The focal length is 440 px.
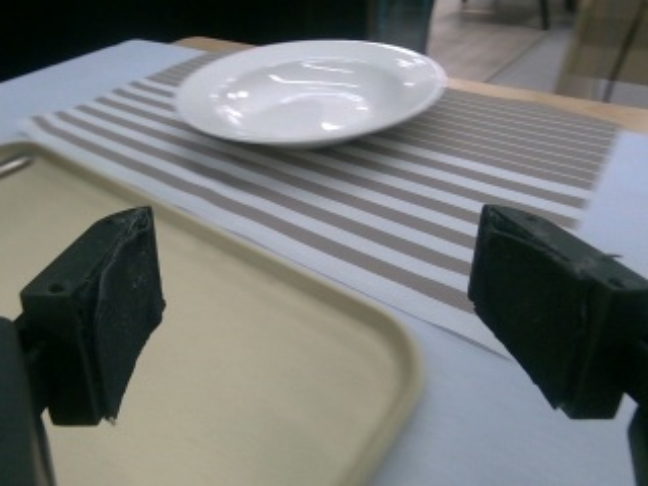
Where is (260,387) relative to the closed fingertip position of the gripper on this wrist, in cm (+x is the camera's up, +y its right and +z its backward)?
(-5.4, -2.5, -6.8)

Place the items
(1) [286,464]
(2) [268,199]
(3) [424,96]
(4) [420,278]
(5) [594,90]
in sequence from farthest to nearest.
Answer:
1. (5) [594,90]
2. (3) [424,96]
3. (2) [268,199]
4. (4) [420,278]
5. (1) [286,464]

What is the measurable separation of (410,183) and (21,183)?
285 millimetres

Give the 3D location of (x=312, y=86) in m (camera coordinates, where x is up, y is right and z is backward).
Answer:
(0.147, -0.011, -0.412)

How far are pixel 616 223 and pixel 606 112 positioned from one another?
0.205m

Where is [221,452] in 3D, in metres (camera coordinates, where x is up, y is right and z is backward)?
(-0.078, -0.038, -0.160)

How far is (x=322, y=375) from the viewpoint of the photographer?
7.28 inches

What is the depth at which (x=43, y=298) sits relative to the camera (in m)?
0.064

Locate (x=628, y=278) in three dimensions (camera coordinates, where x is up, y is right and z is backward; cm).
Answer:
(-0.6, 4.9, -7.5)

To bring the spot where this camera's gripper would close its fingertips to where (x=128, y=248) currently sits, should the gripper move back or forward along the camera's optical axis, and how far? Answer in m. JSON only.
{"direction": "back", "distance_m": 0.029}

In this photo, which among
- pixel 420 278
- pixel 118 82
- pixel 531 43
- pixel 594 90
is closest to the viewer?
pixel 420 278

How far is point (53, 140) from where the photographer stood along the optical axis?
14.55 inches

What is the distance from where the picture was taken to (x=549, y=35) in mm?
2693

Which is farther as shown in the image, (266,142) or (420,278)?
(266,142)

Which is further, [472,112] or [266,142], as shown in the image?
[472,112]

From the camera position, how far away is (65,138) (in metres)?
0.372

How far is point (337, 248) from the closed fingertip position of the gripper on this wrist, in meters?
0.139

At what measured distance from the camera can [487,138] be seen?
34.5 centimetres

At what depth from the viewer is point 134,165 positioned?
332 mm

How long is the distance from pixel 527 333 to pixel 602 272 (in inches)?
0.79

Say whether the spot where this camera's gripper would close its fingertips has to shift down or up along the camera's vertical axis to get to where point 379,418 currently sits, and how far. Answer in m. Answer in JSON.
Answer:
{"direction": "down", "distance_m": 0.060}

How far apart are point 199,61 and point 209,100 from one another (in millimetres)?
197

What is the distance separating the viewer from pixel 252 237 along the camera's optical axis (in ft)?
0.853

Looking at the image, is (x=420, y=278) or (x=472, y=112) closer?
(x=420, y=278)

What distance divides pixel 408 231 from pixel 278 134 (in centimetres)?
15.3

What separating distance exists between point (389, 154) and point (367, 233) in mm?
94

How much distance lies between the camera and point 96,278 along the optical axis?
0.071 meters
